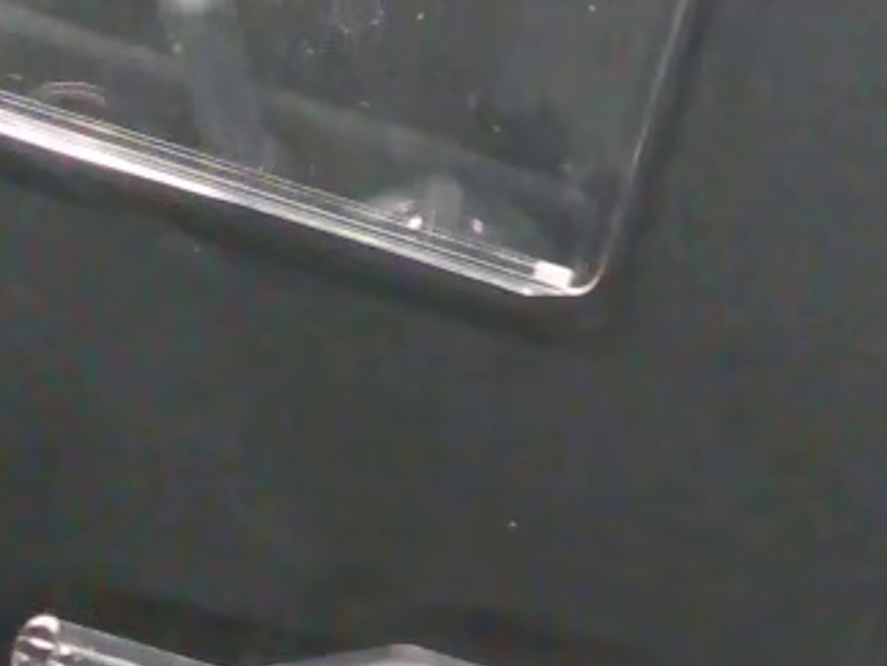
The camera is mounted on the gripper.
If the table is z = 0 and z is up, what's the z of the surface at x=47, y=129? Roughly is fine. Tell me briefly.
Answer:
Its height is 0 inches.
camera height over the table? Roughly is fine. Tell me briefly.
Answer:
It's 12 inches up.
